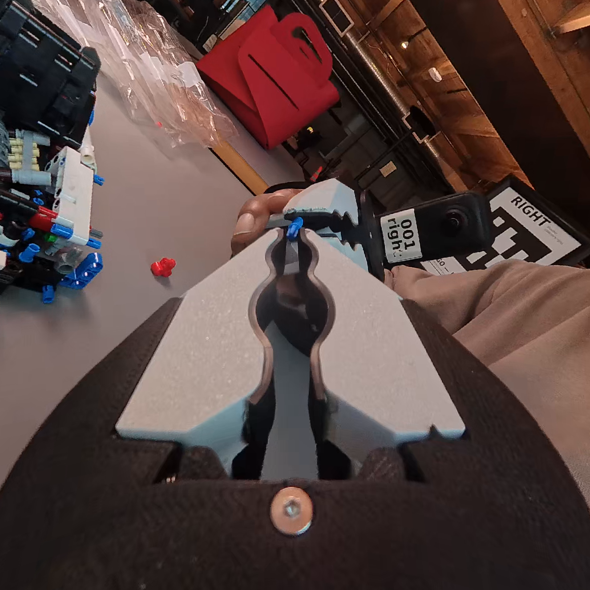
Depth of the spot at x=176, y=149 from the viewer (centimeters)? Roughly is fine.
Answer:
roughly 49 cm
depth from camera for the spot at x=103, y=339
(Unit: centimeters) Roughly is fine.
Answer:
roughly 20 cm
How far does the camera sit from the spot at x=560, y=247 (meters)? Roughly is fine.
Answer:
roughly 0.73 m
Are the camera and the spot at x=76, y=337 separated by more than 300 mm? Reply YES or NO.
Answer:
NO
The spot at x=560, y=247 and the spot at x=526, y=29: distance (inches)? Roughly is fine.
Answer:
roughly 153 in
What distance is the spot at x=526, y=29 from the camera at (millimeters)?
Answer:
roughly 3221 mm
